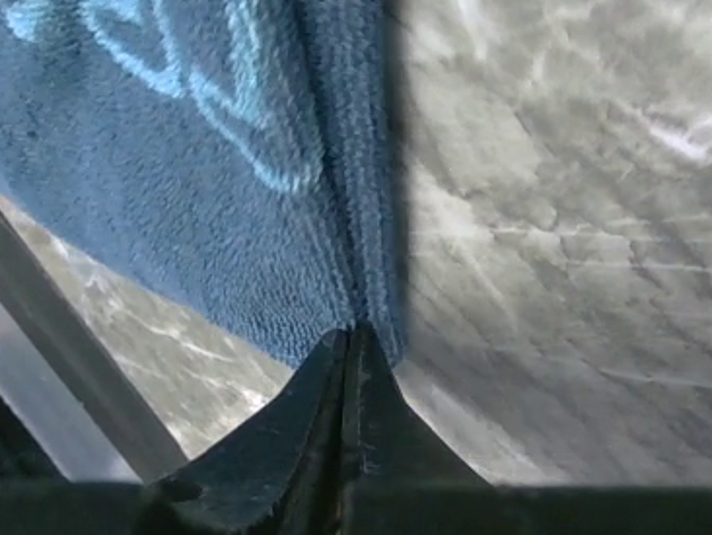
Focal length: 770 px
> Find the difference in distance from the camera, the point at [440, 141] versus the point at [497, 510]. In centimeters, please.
That's about 7.7 centimeters.
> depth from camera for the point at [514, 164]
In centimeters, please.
10.2 centimeters.
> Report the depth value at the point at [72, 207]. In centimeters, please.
Maybe 20.5 centimeters.
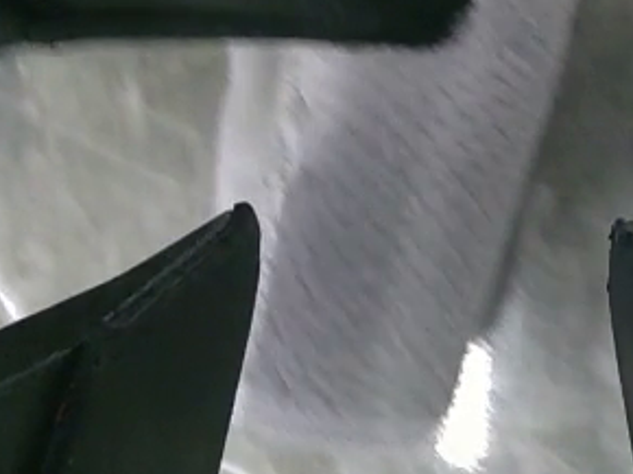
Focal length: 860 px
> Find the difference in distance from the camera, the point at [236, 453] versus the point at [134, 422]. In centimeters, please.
That's about 13.8 centimeters.
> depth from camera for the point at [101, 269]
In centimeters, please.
24.4 centimeters.
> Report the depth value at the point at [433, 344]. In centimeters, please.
Maybe 17.0 centimeters.
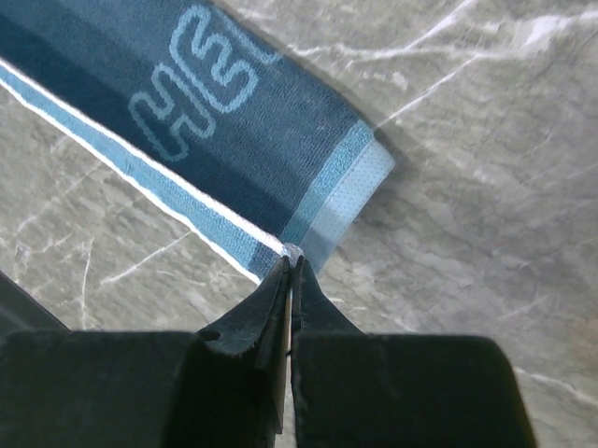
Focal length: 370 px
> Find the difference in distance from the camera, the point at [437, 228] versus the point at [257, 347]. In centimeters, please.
That's about 12.6 centimeters.
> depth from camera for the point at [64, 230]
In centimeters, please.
31.1 centimeters.
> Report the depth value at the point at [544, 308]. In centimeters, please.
Maybe 18.8 centimeters.
